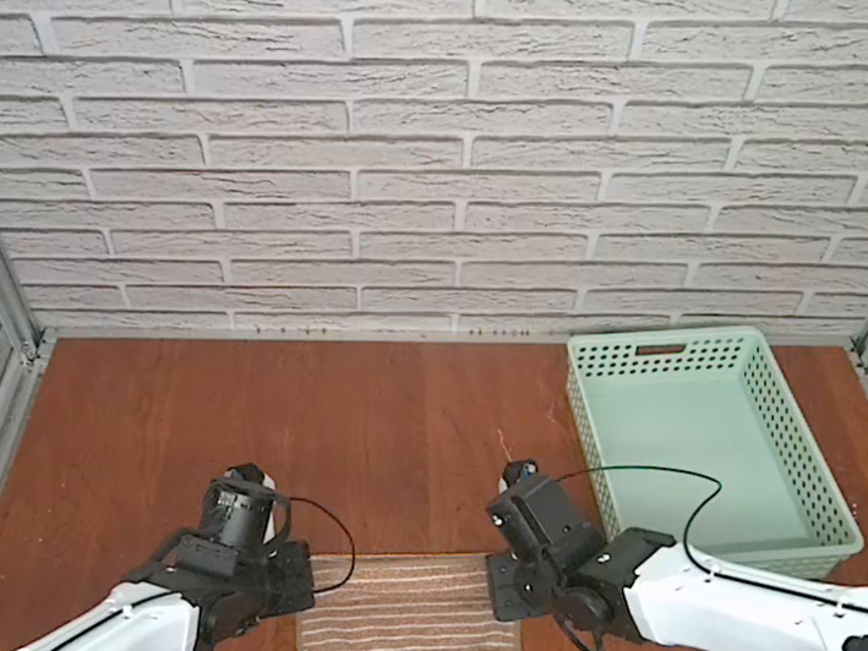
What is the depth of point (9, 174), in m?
1.072
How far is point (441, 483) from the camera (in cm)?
108.7
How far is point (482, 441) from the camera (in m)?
1.126
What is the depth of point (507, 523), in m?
0.744
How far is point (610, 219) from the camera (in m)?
1.122
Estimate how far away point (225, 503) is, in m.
0.729
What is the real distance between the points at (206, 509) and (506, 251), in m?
0.598
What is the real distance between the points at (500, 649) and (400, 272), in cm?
52.0
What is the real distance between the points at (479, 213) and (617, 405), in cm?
30.9
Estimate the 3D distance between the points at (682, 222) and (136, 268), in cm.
71.5
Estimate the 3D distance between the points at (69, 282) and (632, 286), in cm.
76.3
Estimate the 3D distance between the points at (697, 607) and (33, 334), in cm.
100.3
